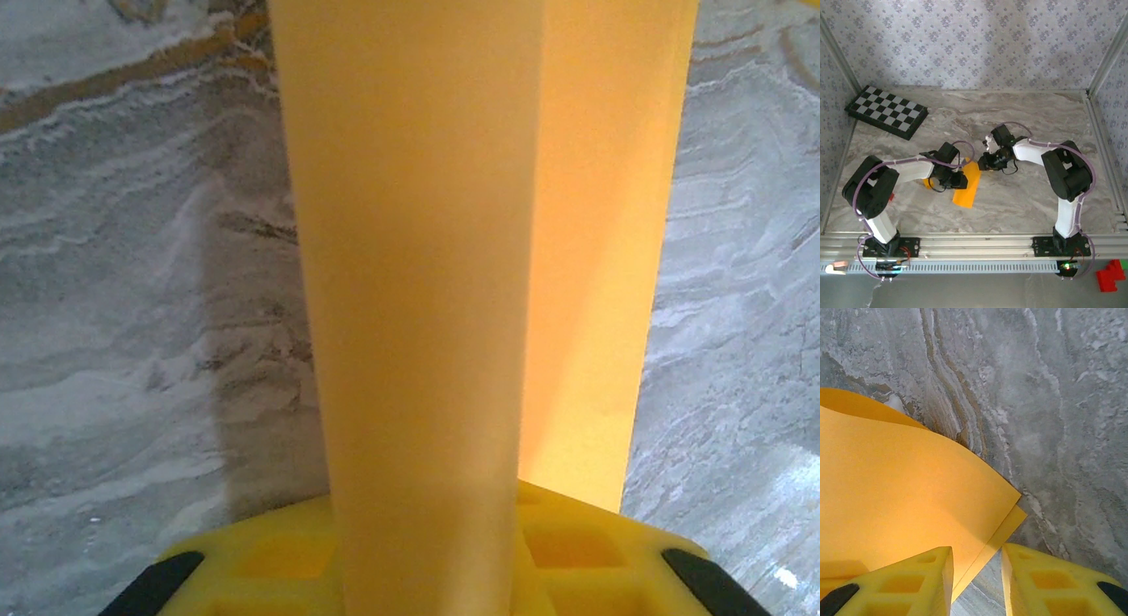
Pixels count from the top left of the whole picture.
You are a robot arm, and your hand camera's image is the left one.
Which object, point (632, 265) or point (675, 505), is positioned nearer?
point (632, 265)

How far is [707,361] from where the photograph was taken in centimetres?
12.1

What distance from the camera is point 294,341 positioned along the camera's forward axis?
7.2 centimetres

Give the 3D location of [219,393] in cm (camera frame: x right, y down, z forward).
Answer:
(-2.6, 1.1, 6.9)

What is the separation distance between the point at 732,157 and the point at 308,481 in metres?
0.102

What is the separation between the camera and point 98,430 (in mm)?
64

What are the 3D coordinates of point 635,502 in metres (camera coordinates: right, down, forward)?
(0.056, 0.048, 0.125)

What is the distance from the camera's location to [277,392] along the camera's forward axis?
0.240ft

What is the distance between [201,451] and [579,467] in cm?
7.4

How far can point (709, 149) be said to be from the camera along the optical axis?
99 mm

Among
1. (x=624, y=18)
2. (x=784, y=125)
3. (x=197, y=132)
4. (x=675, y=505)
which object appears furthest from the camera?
(x=675, y=505)

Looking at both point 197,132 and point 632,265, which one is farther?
point 632,265

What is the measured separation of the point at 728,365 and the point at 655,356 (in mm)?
30

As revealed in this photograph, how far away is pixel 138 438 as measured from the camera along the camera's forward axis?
66 mm

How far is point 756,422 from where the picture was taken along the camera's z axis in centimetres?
14.2

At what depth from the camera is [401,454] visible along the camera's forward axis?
0.152 feet

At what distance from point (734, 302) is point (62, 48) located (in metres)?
0.132
